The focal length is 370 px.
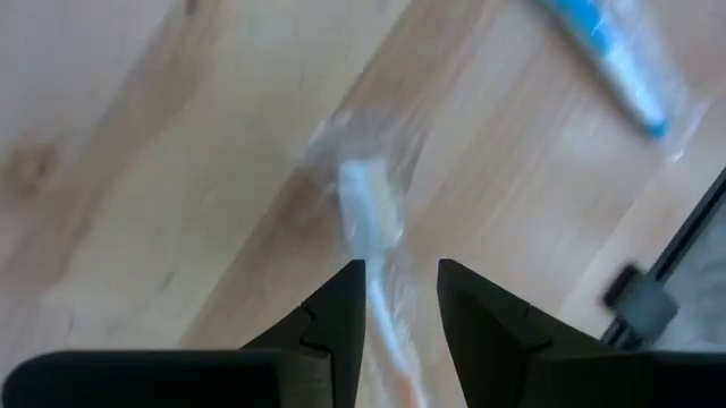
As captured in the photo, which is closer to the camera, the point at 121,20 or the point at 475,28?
the point at 121,20

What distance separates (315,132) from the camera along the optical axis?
0.342 feet

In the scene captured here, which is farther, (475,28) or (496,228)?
(496,228)

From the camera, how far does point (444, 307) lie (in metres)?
0.099

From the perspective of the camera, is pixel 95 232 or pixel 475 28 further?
pixel 475 28

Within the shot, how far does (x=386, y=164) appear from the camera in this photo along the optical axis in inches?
4.52

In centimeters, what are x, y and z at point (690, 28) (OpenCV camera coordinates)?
(13.2, -7.3, 14.8)

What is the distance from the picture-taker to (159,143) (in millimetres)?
91

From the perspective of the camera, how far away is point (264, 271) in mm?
110

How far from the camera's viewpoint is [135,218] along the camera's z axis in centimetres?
9.3

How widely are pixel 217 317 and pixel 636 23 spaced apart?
7.13 inches

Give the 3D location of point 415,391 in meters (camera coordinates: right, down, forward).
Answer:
(0.019, 0.071, 0.141)

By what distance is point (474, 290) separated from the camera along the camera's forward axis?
8.2 cm

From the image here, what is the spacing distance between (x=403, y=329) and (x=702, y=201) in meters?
0.175

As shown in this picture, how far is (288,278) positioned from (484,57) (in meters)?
0.094

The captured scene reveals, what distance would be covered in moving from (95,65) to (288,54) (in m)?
0.044

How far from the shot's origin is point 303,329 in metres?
0.065

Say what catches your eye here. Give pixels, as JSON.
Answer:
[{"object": "clear-wrapped white toothbrush", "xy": [365, 215]}]
